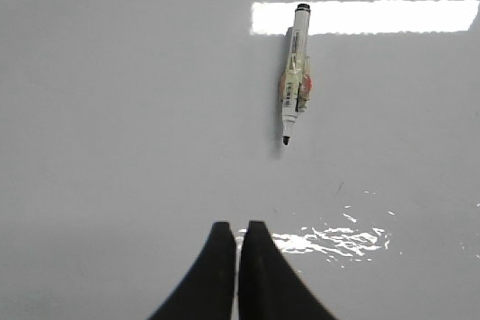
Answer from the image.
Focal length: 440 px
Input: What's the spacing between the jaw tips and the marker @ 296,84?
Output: Approximately 11.8 inches.
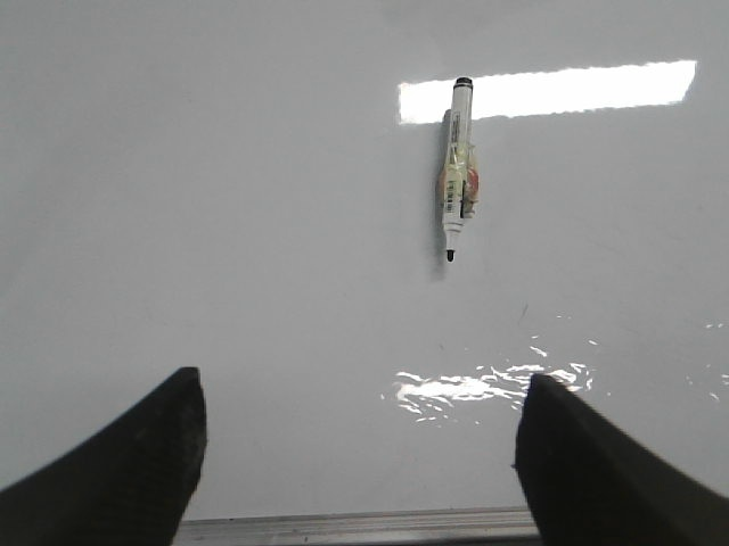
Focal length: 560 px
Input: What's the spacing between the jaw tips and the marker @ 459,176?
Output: Approximately 11.9 inches.
